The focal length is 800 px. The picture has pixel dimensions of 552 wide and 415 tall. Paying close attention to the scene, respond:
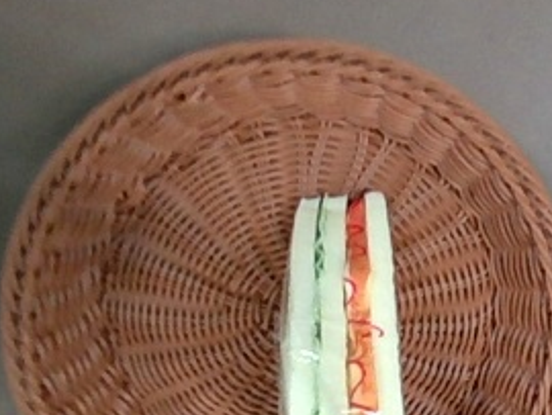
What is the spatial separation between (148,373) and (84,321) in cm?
4.4

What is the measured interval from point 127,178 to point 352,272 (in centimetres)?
13.2

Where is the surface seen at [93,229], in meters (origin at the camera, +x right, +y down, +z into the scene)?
(-0.093, 0.012, 0.441)

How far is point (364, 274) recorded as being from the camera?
39.1 centimetres

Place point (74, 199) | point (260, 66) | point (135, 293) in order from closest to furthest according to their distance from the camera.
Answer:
point (260, 66) → point (74, 199) → point (135, 293)

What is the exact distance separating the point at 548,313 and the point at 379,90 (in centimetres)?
14.7

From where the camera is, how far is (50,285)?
1.420ft

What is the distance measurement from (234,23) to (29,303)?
17.9cm

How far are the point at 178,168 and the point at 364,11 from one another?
5.22 inches

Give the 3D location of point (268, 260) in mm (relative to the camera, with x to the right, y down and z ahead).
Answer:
(-2, 29, 445)

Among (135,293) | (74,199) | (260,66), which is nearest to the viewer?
(260,66)

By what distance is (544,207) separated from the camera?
15.31 inches

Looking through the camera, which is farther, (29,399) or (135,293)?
(135,293)

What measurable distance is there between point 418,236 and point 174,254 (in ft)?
0.439

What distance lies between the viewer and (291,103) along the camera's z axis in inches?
16.73

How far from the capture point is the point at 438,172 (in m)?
0.435

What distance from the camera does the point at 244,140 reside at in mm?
441

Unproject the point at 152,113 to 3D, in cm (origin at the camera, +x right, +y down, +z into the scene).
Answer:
(-5.8, -4.6, 40.9)

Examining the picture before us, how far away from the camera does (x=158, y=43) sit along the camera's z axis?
17.76 inches

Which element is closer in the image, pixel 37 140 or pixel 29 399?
pixel 29 399

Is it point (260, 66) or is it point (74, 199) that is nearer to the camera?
point (260, 66)

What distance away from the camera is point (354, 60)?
1.271ft

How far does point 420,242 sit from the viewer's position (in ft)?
1.429
